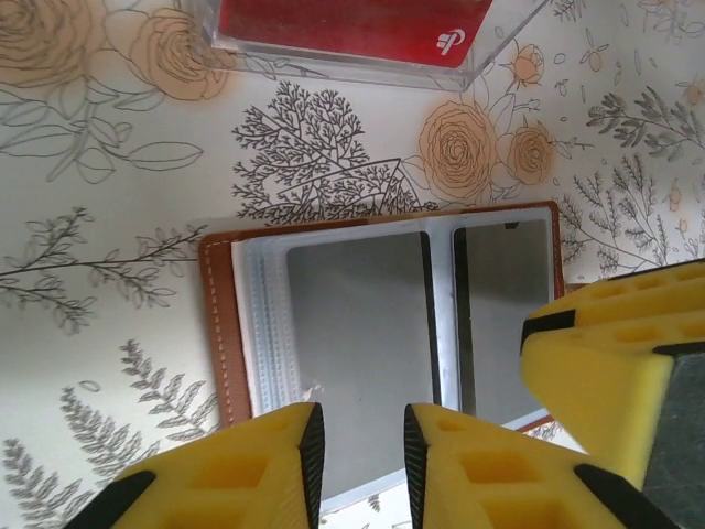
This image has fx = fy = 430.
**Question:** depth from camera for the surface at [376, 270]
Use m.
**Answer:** 0.149 m

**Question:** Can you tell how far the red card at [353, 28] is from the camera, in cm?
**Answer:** 13.3 cm

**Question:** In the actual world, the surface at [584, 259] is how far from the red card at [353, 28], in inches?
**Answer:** 6.3 in

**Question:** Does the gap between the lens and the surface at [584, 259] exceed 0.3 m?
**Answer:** no

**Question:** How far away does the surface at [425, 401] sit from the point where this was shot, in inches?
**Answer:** 6.4 in

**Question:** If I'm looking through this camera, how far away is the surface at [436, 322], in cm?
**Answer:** 16.3 cm

